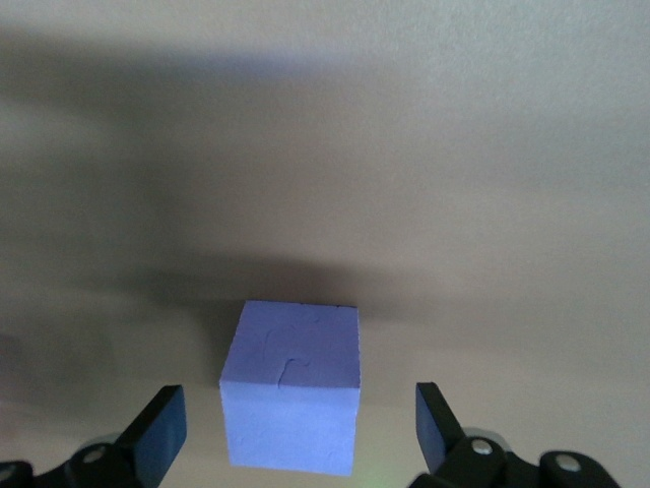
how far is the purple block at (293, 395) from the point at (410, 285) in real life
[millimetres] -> 83
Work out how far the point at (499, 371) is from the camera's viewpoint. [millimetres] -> 232
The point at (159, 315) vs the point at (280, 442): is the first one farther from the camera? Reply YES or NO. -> YES
